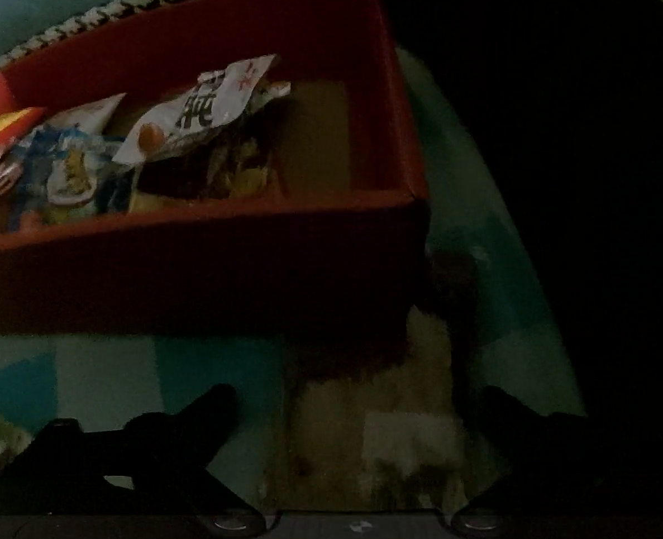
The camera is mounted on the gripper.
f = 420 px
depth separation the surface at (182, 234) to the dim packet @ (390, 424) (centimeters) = 4
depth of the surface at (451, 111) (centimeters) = 23
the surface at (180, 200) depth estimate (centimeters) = 18
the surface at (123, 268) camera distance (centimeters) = 12
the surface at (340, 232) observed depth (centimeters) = 11
